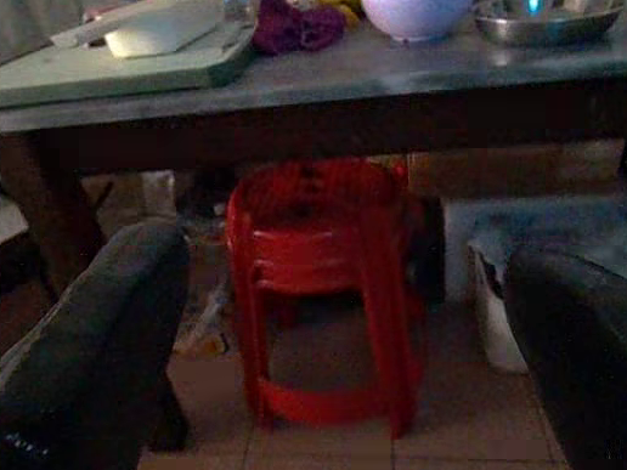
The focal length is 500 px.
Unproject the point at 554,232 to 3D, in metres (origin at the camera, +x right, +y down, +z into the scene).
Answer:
(0.480, -0.005, 0.965)

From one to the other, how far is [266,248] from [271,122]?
11.39 inches

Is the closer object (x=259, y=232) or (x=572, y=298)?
(x=572, y=298)

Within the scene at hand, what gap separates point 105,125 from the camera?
22.20 inches

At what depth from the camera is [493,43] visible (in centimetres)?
51.6

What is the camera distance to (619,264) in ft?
2.871

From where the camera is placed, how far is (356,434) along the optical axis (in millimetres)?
962

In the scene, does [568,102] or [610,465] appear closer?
[610,465]

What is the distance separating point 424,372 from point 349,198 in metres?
0.479

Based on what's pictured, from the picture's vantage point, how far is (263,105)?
49.4cm

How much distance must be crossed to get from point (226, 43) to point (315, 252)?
1.073 ft

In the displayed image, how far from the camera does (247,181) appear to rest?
2.905 ft

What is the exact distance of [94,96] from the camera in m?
0.536

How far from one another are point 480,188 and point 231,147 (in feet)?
2.164

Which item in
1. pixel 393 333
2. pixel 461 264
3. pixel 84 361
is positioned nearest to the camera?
pixel 84 361

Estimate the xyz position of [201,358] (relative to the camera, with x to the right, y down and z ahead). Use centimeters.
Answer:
(-26.7, 29.6, 118.0)

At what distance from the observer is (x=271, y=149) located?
1.799 ft

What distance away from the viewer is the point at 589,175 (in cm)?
100.8

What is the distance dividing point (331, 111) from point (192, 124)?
157 millimetres

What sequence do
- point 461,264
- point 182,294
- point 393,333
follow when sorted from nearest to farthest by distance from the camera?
point 182,294 → point 393,333 → point 461,264

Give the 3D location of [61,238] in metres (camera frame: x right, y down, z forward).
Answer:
(-0.346, 0.005, 0.674)

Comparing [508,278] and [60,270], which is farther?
[60,270]
